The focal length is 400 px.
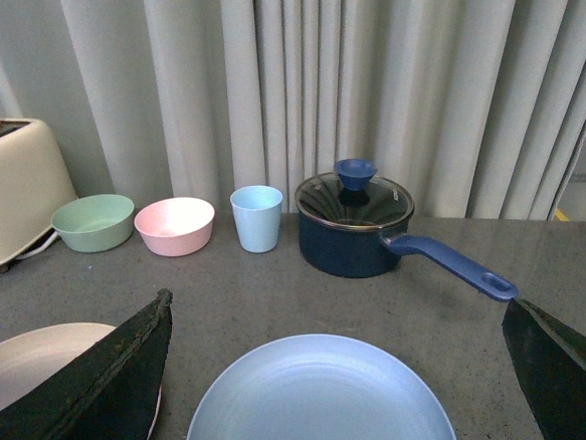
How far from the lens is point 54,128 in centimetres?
66.3

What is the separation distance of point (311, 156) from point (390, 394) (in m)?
0.39

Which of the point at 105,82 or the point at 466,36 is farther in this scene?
the point at 105,82

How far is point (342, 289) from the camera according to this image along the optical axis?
1.757 ft

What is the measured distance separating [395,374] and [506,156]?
426 millimetres

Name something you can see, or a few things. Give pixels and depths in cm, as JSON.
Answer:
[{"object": "beige plate", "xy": [30, 360], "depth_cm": 41.4}, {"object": "light blue plate", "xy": [322, 401], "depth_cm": 38.4}]

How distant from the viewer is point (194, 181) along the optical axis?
2.243ft

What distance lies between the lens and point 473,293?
52.7cm

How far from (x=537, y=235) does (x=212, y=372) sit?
1.846ft

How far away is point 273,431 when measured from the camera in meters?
0.36

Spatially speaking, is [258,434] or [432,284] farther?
[432,284]

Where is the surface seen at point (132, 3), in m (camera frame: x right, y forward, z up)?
(-0.229, 0.570, 0.309)

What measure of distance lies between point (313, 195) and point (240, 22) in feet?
0.84

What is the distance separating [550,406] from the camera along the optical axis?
0.269 feet

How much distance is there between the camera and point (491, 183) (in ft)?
2.20

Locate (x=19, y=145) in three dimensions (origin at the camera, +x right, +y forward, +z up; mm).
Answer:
(-389, 573, 107)

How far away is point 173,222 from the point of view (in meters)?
0.66
